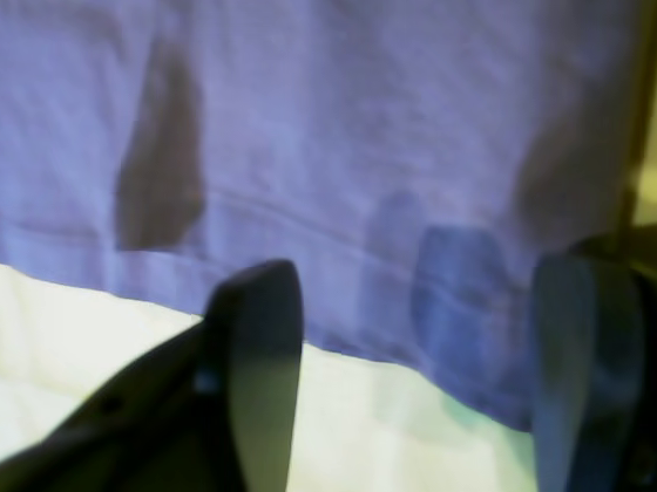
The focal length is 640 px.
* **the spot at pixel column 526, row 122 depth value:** 5.2 inches
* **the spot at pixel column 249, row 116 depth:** 7.2 inches
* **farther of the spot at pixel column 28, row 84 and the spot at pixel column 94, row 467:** The spot at pixel column 28, row 84
